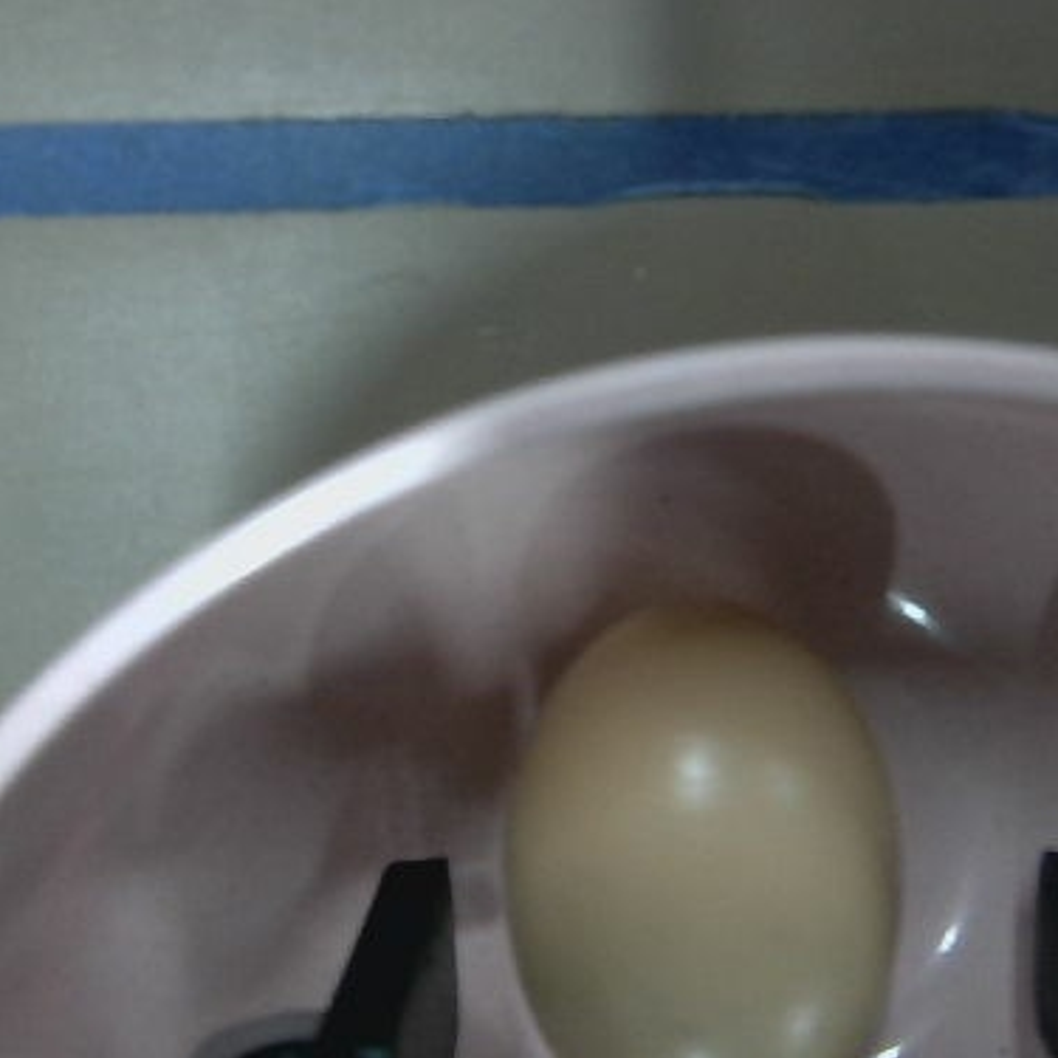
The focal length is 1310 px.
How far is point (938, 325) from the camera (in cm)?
15.3
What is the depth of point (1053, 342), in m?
0.155
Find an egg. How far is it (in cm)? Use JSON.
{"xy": [701, 830], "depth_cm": 13.1}
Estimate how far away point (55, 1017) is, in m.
0.143
